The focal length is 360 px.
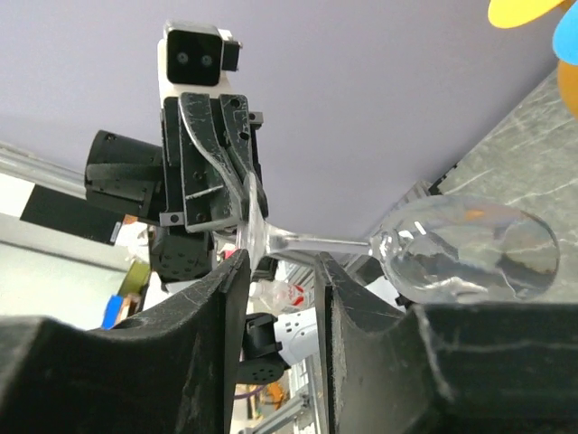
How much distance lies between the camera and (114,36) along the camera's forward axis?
0.514 metres

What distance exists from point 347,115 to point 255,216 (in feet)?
1.633

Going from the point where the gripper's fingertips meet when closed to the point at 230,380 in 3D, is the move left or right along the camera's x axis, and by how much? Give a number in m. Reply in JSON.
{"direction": "left", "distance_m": 0.018}

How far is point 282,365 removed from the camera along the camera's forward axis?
51.7 centimetres

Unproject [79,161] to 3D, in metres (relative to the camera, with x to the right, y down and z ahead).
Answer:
(-0.402, -0.098, 0.653)

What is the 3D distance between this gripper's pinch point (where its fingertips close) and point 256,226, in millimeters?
47

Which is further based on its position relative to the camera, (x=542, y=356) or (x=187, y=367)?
(x=187, y=367)

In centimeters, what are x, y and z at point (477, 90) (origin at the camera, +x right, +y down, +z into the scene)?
(32.6, -22.2, 63.2)

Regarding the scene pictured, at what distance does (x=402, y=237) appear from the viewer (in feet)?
0.618

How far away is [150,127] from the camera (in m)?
0.620

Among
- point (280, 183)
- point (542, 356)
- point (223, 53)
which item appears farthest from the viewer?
point (280, 183)

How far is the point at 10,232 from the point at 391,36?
11.304ft

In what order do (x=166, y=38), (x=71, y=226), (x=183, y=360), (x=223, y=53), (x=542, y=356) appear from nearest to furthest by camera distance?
(x=542, y=356) < (x=183, y=360) < (x=166, y=38) < (x=223, y=53) < (x=71, y=226)

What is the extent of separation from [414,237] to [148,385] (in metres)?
0.158

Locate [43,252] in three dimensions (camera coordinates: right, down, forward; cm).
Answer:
(-217.0, 32.9, 302.5)

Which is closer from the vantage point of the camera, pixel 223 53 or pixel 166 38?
pixel 166 38

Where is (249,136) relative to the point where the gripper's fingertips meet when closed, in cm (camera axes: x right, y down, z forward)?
(-2.9, -7.1, 9.9)

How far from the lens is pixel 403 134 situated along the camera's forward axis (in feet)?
2.233

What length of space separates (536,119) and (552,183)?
0.124 m

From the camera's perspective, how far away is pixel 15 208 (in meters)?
2.835

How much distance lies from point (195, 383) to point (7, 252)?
11.935 ft

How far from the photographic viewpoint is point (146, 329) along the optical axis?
0.225 ft

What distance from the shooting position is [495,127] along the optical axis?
2.122 ft

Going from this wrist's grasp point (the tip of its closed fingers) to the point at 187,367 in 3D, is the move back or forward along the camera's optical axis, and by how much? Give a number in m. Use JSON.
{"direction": "back", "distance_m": 0.079}

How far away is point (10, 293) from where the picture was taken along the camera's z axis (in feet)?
8.708

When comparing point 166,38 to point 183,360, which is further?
point 166,38

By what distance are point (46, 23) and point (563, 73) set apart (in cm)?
62.3
